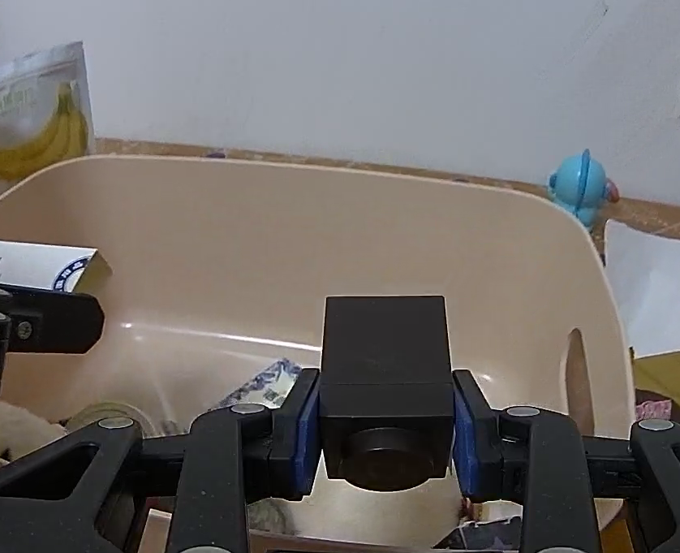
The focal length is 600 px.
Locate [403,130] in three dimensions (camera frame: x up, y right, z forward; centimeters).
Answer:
(14.1, 6.1, 57.1)

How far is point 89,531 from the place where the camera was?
62 mm

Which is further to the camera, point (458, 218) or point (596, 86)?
point (596, 86)

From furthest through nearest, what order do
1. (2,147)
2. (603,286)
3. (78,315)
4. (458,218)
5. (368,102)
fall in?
(368,102), (2,147), (458,218), (603,286), (78,315)

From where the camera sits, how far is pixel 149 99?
24.45 inches

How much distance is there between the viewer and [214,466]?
0.081 metres

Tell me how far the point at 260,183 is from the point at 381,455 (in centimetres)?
22.1

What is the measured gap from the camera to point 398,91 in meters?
0.552

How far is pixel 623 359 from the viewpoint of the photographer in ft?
0.618

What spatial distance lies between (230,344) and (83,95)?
26.4cm

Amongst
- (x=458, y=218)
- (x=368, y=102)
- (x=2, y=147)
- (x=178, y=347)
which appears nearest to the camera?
(x=458, y=218)

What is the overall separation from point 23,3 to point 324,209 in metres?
0.536

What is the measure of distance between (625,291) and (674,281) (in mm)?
35

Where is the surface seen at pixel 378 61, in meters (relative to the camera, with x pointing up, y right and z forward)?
(0.200, 0.034, 0.540)

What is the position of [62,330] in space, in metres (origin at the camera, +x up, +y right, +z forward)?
(-0.016, -0.081, 0.162)

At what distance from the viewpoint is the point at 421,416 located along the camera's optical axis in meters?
0.120

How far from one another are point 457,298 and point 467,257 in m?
0.026

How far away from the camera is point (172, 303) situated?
0.373m

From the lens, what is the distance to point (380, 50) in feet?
1.749

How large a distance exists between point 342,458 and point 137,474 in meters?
0.051

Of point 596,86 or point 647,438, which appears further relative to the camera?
point 596,86

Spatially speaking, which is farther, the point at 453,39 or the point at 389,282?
the point at 453,39

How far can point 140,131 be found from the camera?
648 mm
